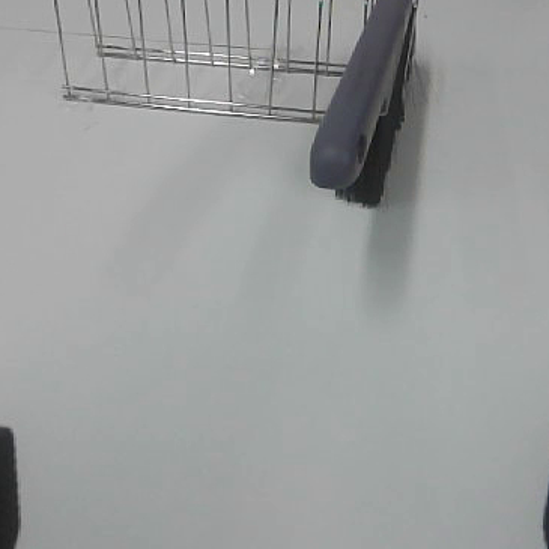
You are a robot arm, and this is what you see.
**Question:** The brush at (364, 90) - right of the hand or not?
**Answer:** Yep

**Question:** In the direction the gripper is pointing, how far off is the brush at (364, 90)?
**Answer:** Still 14.1 inches.

